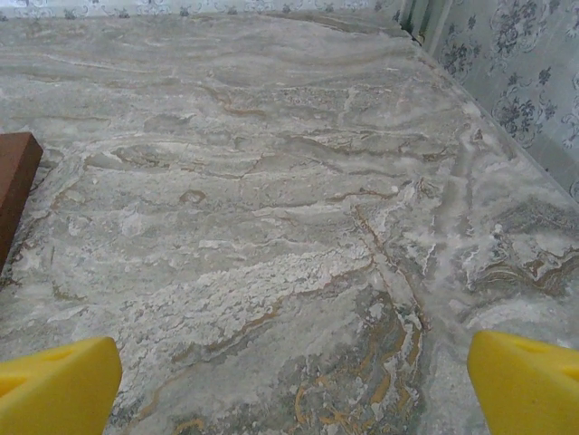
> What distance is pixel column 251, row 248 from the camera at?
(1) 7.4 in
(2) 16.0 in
(1) 7.4 in
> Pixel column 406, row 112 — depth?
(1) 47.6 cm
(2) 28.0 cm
(2) 28.0 cm
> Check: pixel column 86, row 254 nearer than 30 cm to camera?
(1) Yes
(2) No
(1) Yes
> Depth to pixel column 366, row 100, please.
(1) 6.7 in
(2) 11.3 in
(2) 11.3 in
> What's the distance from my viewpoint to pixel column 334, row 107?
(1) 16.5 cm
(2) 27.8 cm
(2) 27.8 cm
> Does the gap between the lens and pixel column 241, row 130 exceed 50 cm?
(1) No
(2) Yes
(1) No
